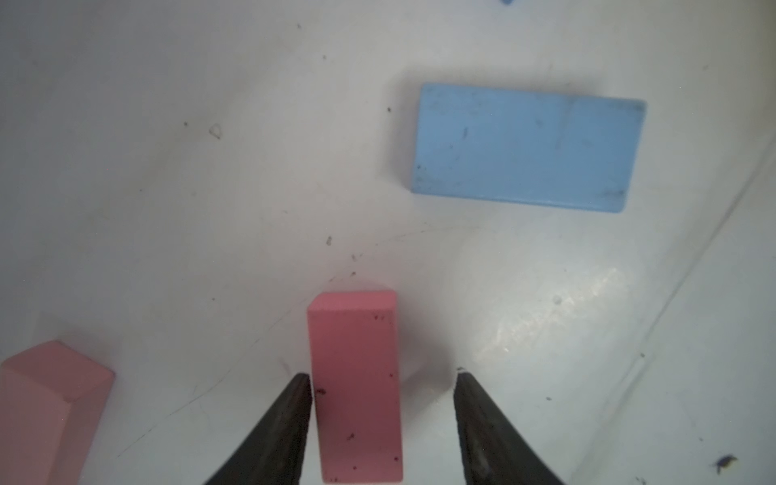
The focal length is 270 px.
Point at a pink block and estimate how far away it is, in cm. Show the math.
Location: (351, 320)
Opposite edges: (314, 389), (399, 386)
Size in the image = sqrt((399 - 314)^2 + (389 - 386)^2) = 85 px
Real size: about 2.6 cm
Depth = focal length * real size / size in the image = 270 * 2.6 / 85 = 8.3 cm
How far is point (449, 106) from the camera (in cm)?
7.3
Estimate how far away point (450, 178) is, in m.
0.08
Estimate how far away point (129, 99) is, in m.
0.09
